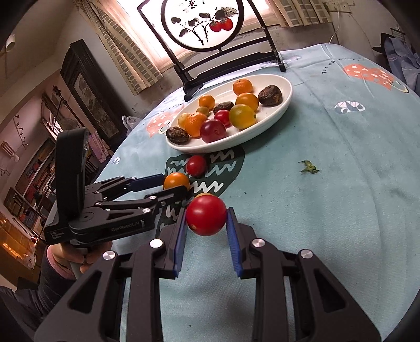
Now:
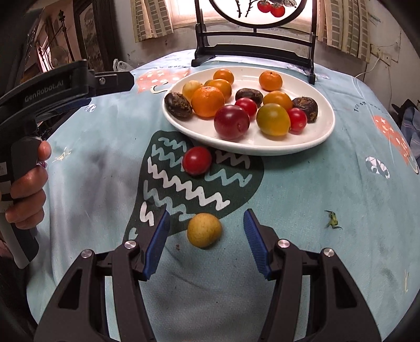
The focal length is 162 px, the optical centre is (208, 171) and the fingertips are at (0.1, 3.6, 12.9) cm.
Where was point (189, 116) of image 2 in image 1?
[188, 140]
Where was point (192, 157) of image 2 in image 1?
[190, 164]
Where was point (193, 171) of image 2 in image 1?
[195, 173]
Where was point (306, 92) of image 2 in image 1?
[269, 81]
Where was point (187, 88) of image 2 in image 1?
[180, 120]
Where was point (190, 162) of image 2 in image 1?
[190, 167]
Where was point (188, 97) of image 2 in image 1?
[182, 127]
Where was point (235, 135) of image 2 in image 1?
[216, 139]
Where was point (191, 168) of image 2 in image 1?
[192, 171]
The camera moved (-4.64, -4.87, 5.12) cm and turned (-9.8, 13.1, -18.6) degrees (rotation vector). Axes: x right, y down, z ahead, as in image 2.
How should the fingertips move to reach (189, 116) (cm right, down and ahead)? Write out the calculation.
Match in image 1: (188, 140)
Lens distortion: small
With the camera's turn undone = (188, 140) rotated by (9.8, -13.1, 18.6) degrees = (164, 96)
Shift in x = 164 − 189 = -25 px
Pixels from centre = 164 − 208 = -44 px
Depth = (focal length × move right − pixels from centre × move ahead) / shift = (162 × (-4.64) − (-44) × 5.12) / (-25) = (-751.68 − (-225.28)) / (-25) = -526.4 / (-25) = 21.1 cm
Right of the camera ≈ -2.5 cm
Down from the camera ≈ -7.5 cm
From the fingertips = (right, down, depth) − fingertips = (-2.5, -7.5, 21.1) − (0.1, 3.6, 12.9) = (-2.6, -11.1, 8.2) cm
If I closed now, would that point be between the fingertips? no
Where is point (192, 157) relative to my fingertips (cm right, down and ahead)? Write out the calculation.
Match in image 1: (190, 164)
Lens distortion: small
With the camera's turn undone = (190, 164) rotated by (9.8, -13.1, 18.6) degrees = (159, 123)
Shift in y = 123 − 157 = -34 px
Pixels from centre = 123 − 171 = -48 px
Depth = (focal length × move down − pixels from centre × move ahead) / shift = (162 × (-4.87) − (-48) × 5.12) / (-34) = (-788.94 − (-245.76)) / (-34) = -543.18 / (-34) = 16.0 cm
Right of the camera = (x − centre x) × depth / focal length = (192 − 208) × 16.0 / 162 = -1.6 cm
Down from the camera = (y − centre y) × depth / focal length = (157 − 171) × 16.0 / 162 = -1.4 cm
From the fingertips = (right, down, depth) − fingertips = (-1.6, -1.4, 16.0) − (0.1, 3.6, 12.9) = (-1.7, -5.0, 3.1) cm
If I closed now, would that point be between the fingertips? no
